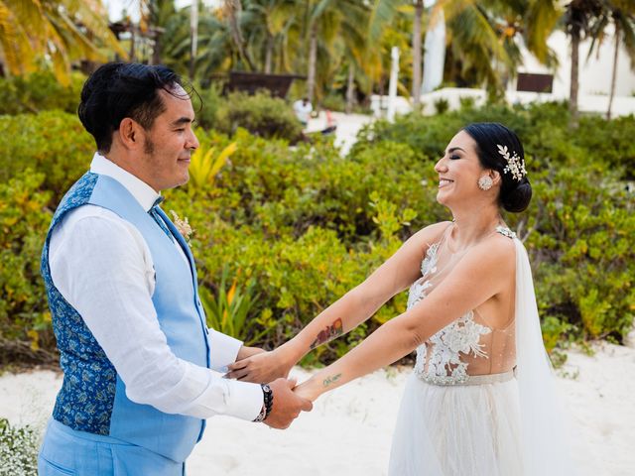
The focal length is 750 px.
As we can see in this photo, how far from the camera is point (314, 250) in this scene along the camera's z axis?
20.8ft

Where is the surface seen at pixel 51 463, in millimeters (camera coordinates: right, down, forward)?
(-730, 619, 2068)

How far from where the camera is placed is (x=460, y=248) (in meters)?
2.75

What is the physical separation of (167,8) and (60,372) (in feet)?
141

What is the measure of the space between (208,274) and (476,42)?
25.0 metres

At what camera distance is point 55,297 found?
1.98 meters

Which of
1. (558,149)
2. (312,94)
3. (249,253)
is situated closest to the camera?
(249,253)

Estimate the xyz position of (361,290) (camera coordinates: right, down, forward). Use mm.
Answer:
(172, 203, 2941)

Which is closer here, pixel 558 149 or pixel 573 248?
pixel 573 248

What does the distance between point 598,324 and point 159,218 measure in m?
5.27

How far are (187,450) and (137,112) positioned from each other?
0.98 metres

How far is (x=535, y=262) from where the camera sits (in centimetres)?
762

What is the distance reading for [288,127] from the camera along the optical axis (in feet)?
58.9

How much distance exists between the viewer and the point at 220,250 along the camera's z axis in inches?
251

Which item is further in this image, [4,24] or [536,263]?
[4,24]

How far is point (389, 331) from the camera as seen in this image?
2.50 m

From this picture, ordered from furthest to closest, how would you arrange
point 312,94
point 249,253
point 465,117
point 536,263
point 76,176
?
point 312,94 → point 465,117 → point 76,176 → point 536,263 → point 249,253

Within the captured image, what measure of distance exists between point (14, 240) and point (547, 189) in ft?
17.7

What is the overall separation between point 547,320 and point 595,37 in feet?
58.8

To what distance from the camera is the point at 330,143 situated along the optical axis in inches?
421

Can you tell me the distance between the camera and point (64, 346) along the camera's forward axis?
2023mm

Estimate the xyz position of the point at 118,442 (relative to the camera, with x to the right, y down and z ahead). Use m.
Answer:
(-0.53, 0.55, 2.01)

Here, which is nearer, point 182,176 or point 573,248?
point 182,176
